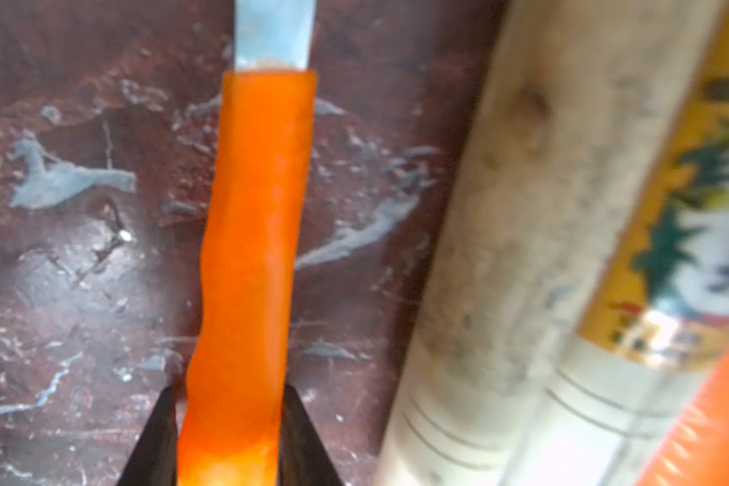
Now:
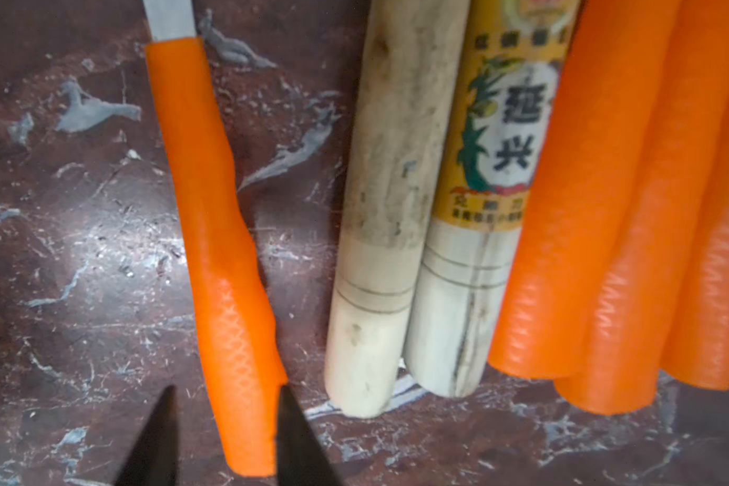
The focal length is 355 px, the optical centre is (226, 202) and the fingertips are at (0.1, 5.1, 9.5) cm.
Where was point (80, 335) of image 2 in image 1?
[66, 442]
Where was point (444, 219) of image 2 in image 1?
[593, 340]
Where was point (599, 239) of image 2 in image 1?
out of view
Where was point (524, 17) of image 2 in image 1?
out of view
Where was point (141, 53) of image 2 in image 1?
[133, 97]
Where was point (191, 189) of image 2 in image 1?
[230, 301]
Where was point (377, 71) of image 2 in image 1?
[521, 141]
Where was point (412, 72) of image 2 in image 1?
[595, 153]
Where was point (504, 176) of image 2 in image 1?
[724, 302]
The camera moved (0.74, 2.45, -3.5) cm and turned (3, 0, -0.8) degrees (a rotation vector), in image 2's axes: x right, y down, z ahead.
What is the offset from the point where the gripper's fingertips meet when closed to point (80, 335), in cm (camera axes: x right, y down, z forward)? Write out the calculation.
Same point in image 1: (66, 442)
Lens distortion: small
Without the rotation = (66, 442) rotated by (-3, 0, 0.8) degrees = (56, 468)
Parallax in y = 468 - 335 = 133 px
Pixels from centre = 468 - 202 = 266 px
Depth = (focal length * move down - pixels from centre * move ahead) / parallax = (355 * 2.45 - 266 * (-3.5)) / 133 = (869.75 - (-931)) / 133 = 1800.75 / 133 = 13.5 cm
Right of the camera: about -5.5 cm
Down from the camera: about 4.7 cm
From the fingertips = (right, down, depth) - fingertips = (-5.5, 4.7, 13.5) - (0.1, 5.1, 9.5) = (-5.6, -0.4, 4.0) cm
If I closed now, would that point be between the fingertips? no
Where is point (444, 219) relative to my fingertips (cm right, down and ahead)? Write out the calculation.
Same point in image 1: (593, 340)
Lens distortion: small
Without the rotation = (593, 340) rotated by (-3, 0, 0.8) degrees = (599, 367)
Parallax in x = 599 - 444 = 155 px
Pixels from centre = 599 - 226 = 373 px
Depth = (focal length * move right - pixels from centre * move ahead) / parallax = (355 * 0.74 - 373 * (-3.5)) / 155 = (262.7 - (-1305.5)) / 155 = 1568.2 / 155 = 10.1 cm
Right of the camera = (x - centre x) * depth / focal length = (444 - 226) * 10.1 / 355 = 6.2 cm
Down from the camera = (y - centre y) * depth / focal length = (219 - 202) * 10.1 / 355 = 0.5 cm
From the fingertips = (right, down, depth) - fingertips = (6.2, 0.5, 10.1) - (0.1, 5.1, 9.5) = (6.1, -4.6, 0.6) cm
If I closed now, would that point be between the fingertips? no
